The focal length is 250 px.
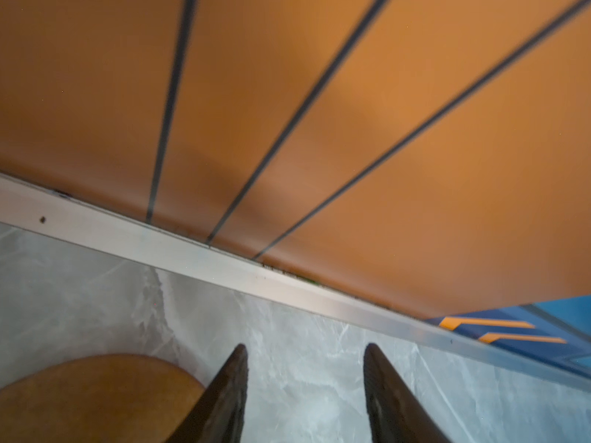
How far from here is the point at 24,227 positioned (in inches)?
5.03

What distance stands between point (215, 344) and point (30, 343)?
7.3cm

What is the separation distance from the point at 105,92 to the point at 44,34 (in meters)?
0.02

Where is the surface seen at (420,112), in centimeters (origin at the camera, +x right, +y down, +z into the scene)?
(4.0, -3.2, 7.7)

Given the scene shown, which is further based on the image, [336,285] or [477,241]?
[336,285]

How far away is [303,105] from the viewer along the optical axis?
0.08m

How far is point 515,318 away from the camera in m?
0.23

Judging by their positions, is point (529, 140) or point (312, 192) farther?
point (312, 192)

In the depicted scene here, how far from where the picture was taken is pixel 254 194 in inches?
4.89

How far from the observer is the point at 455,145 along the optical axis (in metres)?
0.09

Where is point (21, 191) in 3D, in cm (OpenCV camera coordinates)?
(-13.9, -1.4, 13.3)

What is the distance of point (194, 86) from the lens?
8.1 centimetres

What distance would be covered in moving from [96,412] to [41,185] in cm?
11.5

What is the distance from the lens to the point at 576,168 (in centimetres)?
8.5

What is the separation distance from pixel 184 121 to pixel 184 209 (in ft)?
0.20

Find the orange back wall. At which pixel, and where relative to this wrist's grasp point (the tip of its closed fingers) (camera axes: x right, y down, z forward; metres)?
[383, 134], offset (0.027, -0.078, -0.010)

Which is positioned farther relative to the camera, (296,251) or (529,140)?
(296,251)

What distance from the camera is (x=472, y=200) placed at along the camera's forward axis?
106mm
